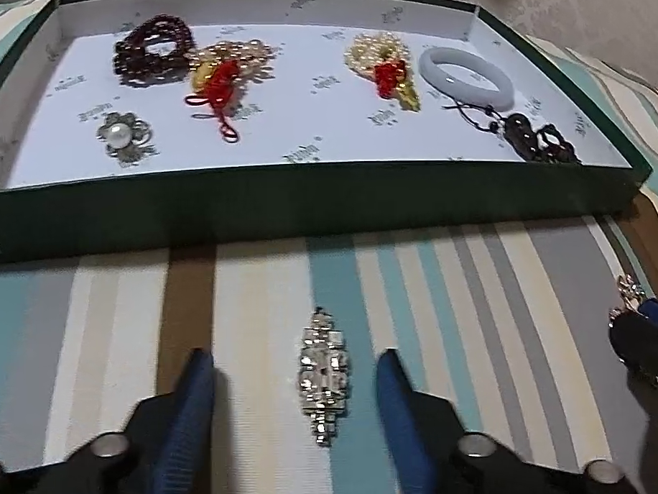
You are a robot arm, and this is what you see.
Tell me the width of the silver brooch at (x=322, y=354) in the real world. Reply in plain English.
0.015m
